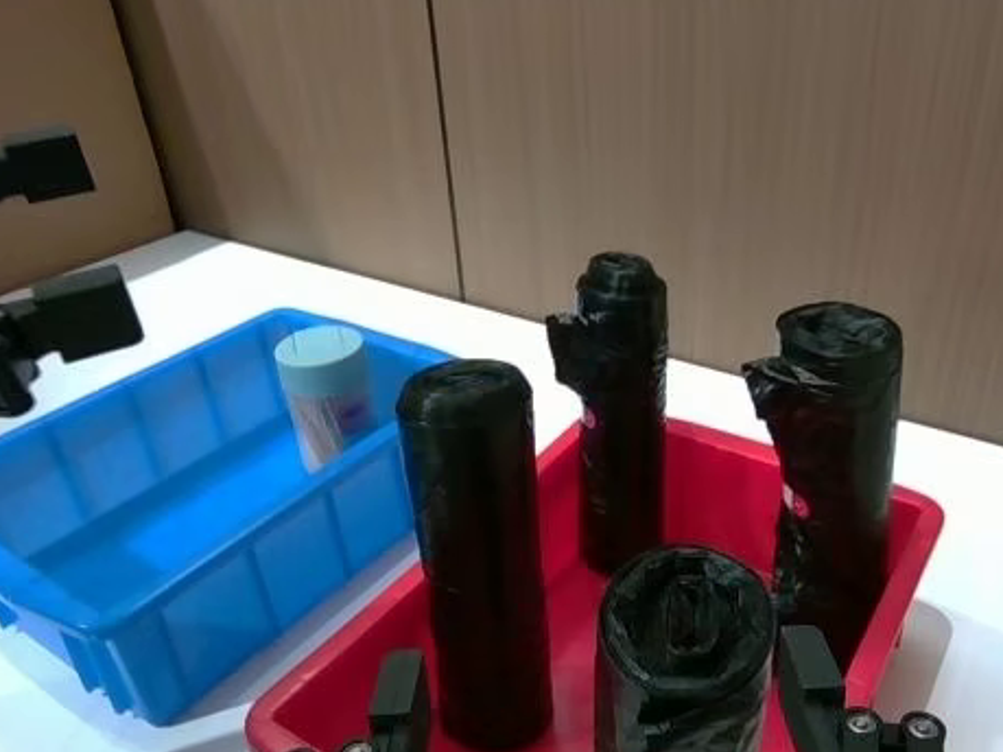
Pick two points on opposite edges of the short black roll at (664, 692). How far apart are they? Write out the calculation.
Physical span ≈ 3.8 cm
Endpoints: (594, 688), (764, 698)
Span in pixels = √((764 - 594)² + (698 - 688)²) = 170 px
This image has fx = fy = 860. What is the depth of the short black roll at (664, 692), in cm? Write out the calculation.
Distance = focal length · physical span / span in pixels = 860 · 3.8 / 170 = 19.2 cm
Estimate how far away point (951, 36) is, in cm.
45.4
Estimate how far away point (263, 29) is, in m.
0.721
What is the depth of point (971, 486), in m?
0.506
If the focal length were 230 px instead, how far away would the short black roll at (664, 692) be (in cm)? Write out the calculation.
Distance = focal length · physical span / span in pixels = 230 · 3.8 / 170 = 5.1 cm
